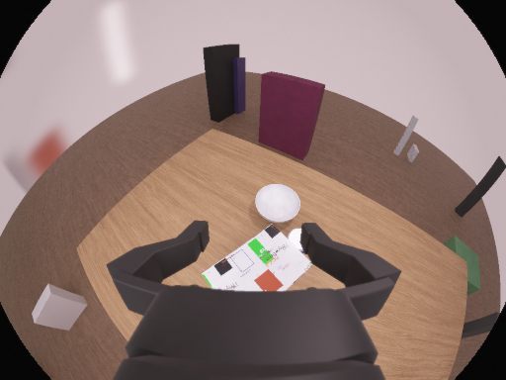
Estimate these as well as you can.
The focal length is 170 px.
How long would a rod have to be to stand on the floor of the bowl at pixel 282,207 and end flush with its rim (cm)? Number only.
6.0

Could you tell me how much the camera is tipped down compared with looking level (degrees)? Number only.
51

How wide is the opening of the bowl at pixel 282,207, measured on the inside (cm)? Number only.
14.7

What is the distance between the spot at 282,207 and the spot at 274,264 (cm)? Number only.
37.4

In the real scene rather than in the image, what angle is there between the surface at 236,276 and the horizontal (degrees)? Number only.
0

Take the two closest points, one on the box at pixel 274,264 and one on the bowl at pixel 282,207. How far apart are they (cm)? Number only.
11.2

